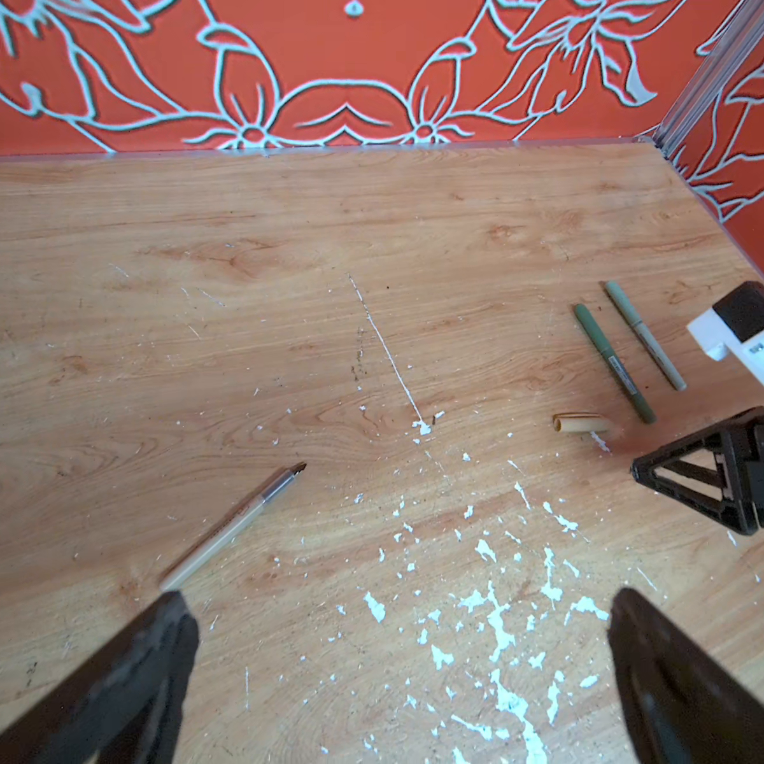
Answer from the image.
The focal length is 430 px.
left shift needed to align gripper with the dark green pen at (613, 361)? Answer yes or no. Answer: no
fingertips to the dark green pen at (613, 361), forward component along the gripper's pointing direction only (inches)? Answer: around 13.8 in
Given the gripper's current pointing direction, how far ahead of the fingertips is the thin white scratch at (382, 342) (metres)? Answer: around 0.324 m
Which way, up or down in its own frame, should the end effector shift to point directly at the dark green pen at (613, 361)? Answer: down
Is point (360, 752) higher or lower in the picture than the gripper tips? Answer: lower
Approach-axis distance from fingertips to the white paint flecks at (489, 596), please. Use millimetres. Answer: around 157 mm
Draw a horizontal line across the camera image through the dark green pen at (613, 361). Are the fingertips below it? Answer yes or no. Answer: yes
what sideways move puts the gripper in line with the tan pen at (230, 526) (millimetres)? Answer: 116 mm to the left
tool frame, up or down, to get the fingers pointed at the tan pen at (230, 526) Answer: down
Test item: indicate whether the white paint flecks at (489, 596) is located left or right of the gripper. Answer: right
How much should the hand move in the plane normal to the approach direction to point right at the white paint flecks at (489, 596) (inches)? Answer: 2.9 in to the right; 8.1 in down
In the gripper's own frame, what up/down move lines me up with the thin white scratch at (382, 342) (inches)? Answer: 3.2 in down
